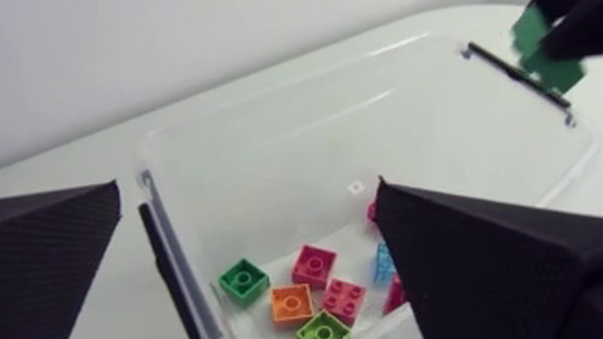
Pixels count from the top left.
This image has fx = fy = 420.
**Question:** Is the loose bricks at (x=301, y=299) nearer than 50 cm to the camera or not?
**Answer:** yes

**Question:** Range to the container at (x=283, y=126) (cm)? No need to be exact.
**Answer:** 31 cm

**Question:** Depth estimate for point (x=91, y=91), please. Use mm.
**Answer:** 493 mm

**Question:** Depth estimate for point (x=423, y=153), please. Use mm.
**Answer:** 410 mm

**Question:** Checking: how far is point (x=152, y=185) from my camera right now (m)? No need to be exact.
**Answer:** 0.24 m

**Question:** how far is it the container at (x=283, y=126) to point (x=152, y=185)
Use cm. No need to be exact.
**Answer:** 11 cm

